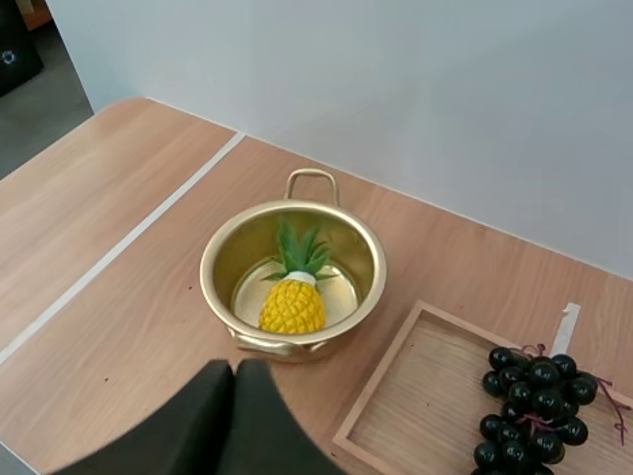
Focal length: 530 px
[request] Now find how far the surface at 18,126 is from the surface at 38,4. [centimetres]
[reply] 71.3 centimetres
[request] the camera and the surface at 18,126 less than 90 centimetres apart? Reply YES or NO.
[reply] NO
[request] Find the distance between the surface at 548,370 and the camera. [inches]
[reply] 15.6 inches
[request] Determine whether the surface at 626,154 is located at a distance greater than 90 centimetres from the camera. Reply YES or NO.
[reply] NO
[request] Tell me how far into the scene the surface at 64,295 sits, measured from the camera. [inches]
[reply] 21.1 inches
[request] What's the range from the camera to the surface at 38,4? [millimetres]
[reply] 2306 millimetres
